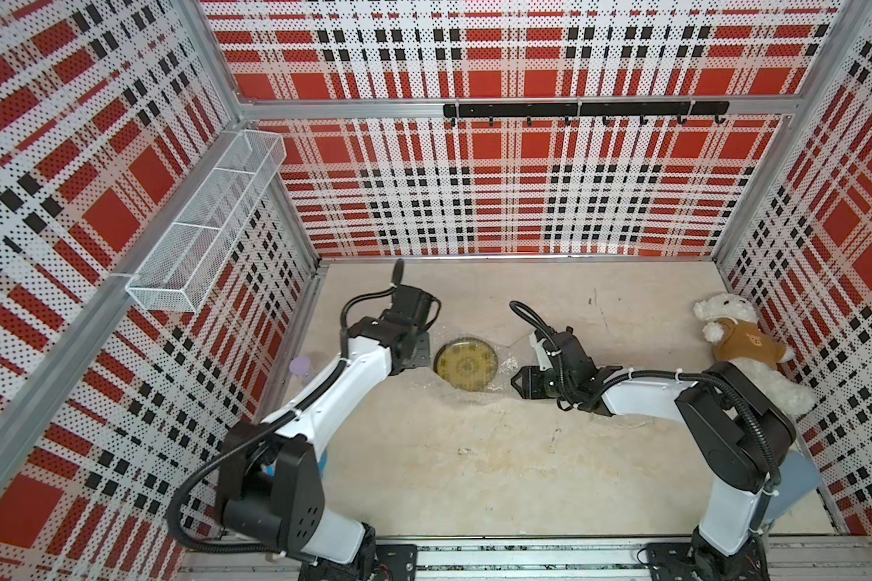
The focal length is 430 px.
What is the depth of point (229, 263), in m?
0.906
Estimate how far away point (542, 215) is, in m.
1.185
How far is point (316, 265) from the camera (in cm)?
125.5
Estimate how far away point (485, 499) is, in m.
0.831
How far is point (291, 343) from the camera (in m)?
1.093
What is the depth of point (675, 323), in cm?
109.1
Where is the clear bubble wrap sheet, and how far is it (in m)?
(472, 438), 0.903 m
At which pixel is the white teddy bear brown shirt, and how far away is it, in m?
(730, 322), 0.978 m
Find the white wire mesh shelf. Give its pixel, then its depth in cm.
(222, 201), 81.5 cm
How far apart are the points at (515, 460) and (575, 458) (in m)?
0.122
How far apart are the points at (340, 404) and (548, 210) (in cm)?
83.2
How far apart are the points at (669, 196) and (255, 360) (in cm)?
110.0
